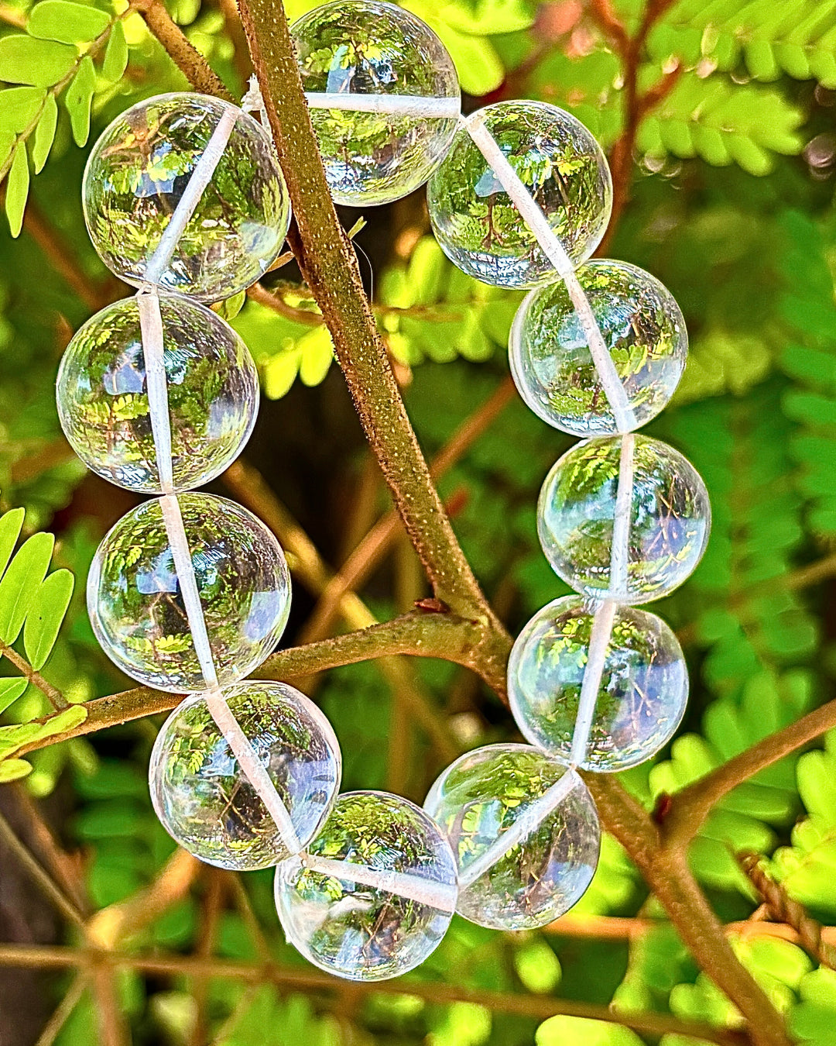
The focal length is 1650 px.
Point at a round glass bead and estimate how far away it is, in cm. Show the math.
Pixel: (163, 181)
Edge pixels: (104, 131), (272, 263)
Size in the image = √((272 − 104)² + (263 − 131)²) = 214 px
Physical size ≈ 1.7 cm
Distance from the camera = focal length × physical size ÷ size in the image = 1650 × 1.7 ÷ 214 = 13.1 cm
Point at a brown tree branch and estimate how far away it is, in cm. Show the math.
Pixel: (325, 657)
Edge pixels: (15, 753), (492, 632)
Size in the image = √((492 − 15)² + (753 − 632)²) = 492 px
Physical size ≈ 4.3 cm
Distance from the camera = focal length × physical size ÷ size in the image = 1650 × 4.3 ÷ 492 = 14.4 cm
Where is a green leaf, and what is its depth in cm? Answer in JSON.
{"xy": [47, 616], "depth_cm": 14.6}
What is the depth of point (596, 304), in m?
0.14
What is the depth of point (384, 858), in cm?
14.2
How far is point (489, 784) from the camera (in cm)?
14.9
